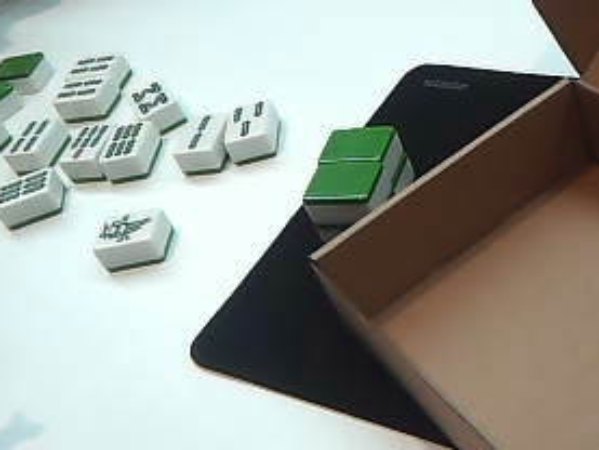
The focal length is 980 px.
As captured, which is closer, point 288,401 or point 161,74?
point 288,401

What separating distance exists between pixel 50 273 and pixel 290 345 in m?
0.22

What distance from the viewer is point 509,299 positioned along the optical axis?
0.52m

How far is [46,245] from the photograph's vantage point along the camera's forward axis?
2.420 feet

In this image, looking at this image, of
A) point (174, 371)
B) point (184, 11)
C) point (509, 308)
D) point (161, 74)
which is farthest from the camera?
point (184, 11)

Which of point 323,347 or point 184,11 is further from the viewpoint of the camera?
point 184,11

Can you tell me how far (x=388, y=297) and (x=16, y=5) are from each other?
0.70m

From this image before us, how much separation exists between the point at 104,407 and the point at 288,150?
0.23m

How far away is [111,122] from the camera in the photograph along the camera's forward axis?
83.1 cm

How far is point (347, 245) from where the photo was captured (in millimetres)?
519

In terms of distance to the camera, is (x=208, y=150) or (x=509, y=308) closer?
(x=509, y=308)

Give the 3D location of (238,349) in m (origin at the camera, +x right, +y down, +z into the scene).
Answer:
(-0.035, 0.073, 0.580)

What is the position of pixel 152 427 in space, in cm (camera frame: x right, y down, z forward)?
(-8.1, 11.3, 56.3)

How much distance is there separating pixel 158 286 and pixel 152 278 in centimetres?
1.3

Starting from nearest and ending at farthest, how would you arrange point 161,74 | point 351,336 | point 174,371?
point 351,336, point 174,371, point 161,74

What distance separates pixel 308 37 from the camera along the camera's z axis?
0.82m

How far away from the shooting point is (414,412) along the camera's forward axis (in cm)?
49.7

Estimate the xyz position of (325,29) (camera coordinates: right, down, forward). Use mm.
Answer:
(22, -162, 819)

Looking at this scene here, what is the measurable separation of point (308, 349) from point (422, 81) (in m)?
0.25

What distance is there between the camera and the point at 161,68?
875 mm

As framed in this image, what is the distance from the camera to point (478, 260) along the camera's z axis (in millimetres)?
552

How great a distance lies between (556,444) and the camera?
44.6cm

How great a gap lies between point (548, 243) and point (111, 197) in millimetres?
350
